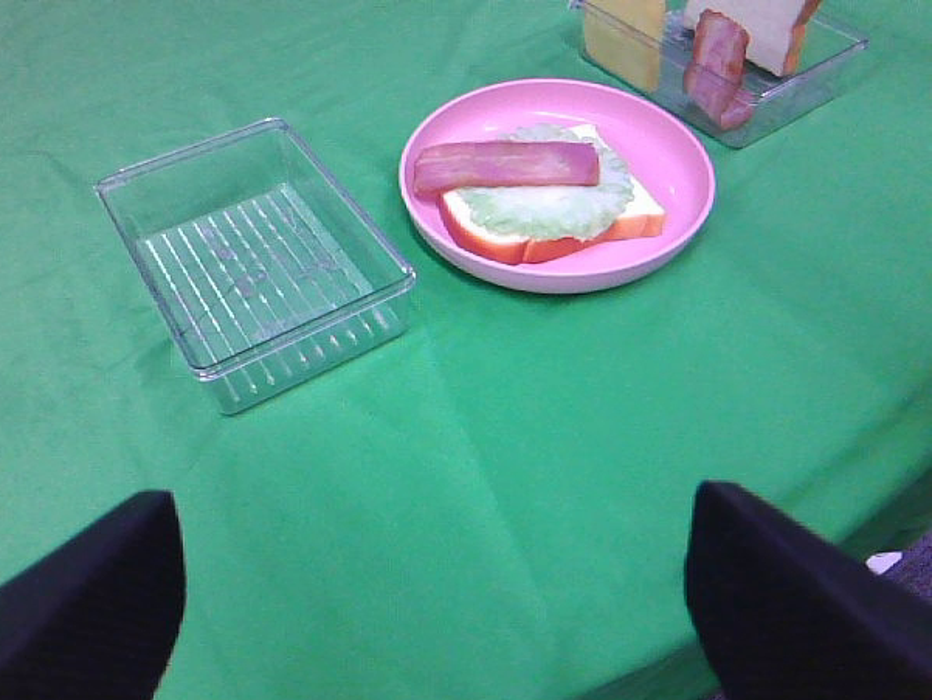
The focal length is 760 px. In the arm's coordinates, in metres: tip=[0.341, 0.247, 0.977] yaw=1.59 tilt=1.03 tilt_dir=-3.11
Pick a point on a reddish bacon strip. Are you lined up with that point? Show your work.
Reddish bacon strip: pixel (447, 166)
Going straight down, the gripper lands: below the image
Offset right in the image ≈ 0.010 m
Offset up in the image ≈ 0.372 m
Image right, in the arm's axes = (cos(yaw), sin(yaw)) = (cos(1.59), sin(1.59)) = (-0.019, 1.000)
Image up, in the arm's axes = (-sin(yaw), cos(yaw)) = (-1.000, -0.019)
Move = offset right * image right + offset up * image up = 0.010 * (-0.019, 1.000) + 0.372 * (-1.000, -0.019) = (-0.372, 0.003) m
New position = tip + move = (0.341, 0.247) + (-0.372, 0.003) = (-0.031, 0.250) m
Distance to move = sqrt((-0.372)^2 + 0.003^2) = 0.372 m
Lined up (within 0.02 m)? 0.372 >= 0.02, so no
